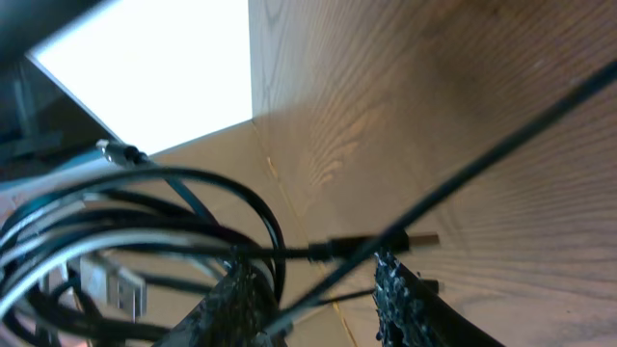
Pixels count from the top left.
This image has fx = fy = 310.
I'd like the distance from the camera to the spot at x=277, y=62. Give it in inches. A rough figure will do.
21in

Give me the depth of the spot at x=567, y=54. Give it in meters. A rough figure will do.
0.14m

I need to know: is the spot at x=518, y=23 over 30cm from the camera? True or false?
false

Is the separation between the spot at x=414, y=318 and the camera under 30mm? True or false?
false

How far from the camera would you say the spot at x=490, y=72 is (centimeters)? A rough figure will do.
18cm

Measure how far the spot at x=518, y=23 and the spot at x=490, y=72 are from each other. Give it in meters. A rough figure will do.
0.03m

